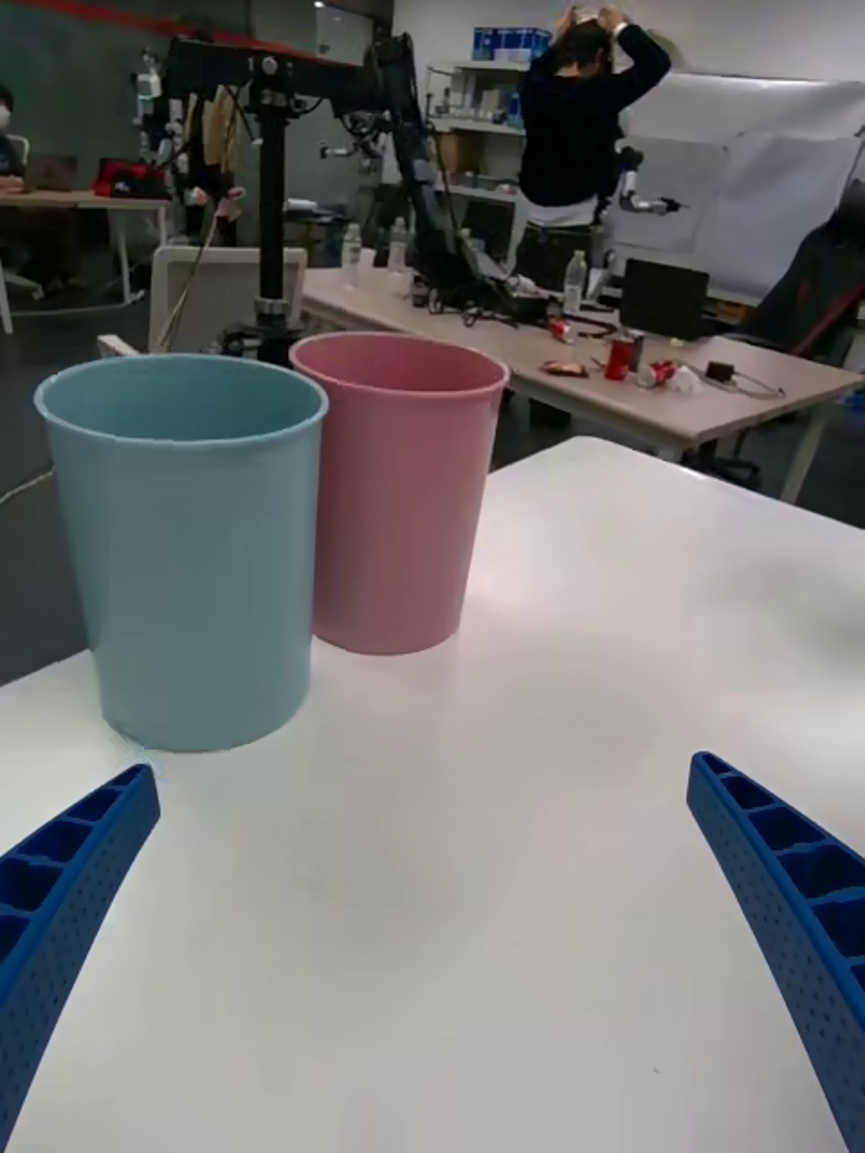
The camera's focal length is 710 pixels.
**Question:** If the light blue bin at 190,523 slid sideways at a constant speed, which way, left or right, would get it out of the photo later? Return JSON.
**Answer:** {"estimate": "right"}

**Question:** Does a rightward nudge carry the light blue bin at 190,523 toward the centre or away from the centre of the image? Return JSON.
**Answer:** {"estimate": "toward the centre"}

